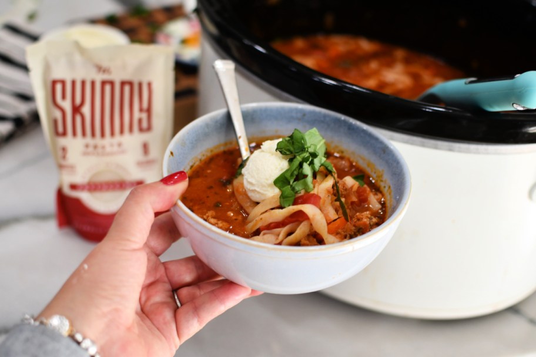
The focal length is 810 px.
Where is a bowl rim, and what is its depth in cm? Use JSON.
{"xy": [300, 249], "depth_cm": 48.7}
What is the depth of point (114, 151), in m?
0.728
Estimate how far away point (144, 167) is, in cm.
74.5
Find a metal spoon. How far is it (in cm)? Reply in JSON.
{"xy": [232, 101], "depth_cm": 59.1}
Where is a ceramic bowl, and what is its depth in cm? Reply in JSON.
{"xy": [286, 258], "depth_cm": 49.0}
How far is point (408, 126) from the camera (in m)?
0.578
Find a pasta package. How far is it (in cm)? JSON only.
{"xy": [102, 123], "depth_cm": 71.7}
